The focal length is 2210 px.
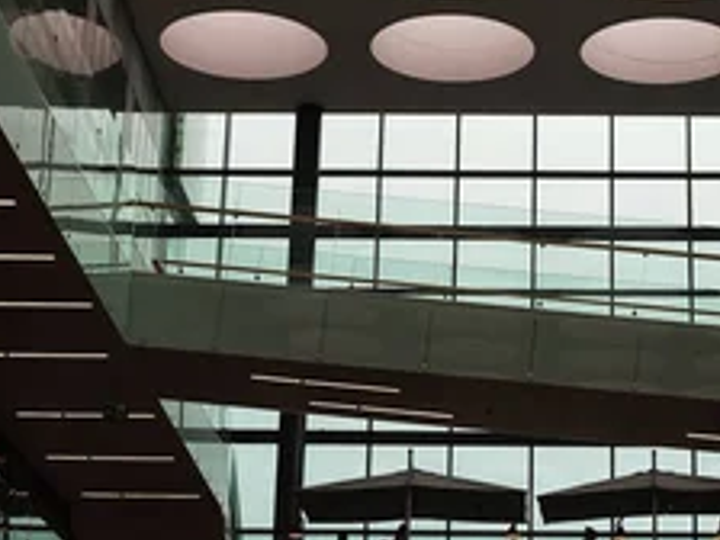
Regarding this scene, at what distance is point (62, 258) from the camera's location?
75.4ft

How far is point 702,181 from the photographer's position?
41.6 meters

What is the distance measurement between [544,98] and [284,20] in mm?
5620

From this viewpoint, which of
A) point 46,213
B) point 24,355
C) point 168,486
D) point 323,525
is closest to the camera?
point 46,213

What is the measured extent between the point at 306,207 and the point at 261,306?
8.36 ft

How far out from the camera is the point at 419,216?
29886mm

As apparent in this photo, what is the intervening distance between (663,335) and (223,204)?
5995 millimetres

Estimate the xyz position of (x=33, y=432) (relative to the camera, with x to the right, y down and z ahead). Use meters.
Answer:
(-4.34, 2.15, 30.23)

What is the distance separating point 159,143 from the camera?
40089mm

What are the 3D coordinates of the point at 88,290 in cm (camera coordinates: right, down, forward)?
(-290, 22, 2411)

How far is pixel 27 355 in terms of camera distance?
27.0 m

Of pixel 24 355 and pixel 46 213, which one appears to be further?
pixel 24 355

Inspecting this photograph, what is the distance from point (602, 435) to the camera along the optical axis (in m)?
30.3

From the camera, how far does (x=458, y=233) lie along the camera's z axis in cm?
2937

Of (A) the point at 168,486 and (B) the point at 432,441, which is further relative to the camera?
(B) the point at 432,441

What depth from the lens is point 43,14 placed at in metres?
21.7

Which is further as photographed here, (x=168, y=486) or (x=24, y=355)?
(x=168, y=486)

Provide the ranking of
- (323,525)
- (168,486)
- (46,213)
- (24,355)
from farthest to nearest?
(323,525)
(168,486)
(24,355)
(46,213)

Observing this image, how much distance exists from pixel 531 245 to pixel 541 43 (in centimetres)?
926

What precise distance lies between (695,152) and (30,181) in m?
23.3

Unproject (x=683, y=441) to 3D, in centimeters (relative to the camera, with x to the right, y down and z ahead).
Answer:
(440, 235, 3012)

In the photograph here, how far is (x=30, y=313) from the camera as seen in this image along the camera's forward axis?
2527 centimetres

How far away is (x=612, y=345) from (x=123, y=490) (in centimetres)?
902
